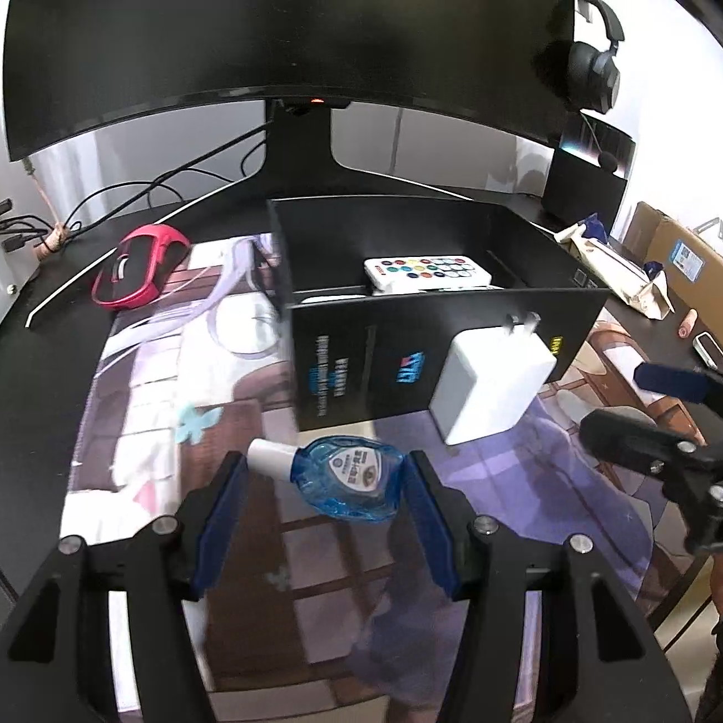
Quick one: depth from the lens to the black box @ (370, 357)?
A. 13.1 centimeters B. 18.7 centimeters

A

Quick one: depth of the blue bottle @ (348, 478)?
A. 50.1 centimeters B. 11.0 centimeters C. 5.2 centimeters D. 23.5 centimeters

B

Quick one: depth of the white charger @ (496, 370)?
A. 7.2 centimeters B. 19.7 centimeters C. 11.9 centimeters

C

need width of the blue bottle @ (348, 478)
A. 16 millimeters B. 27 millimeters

B

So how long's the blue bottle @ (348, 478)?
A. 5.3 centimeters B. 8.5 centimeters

A

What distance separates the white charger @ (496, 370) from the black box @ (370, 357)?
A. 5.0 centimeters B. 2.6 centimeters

A

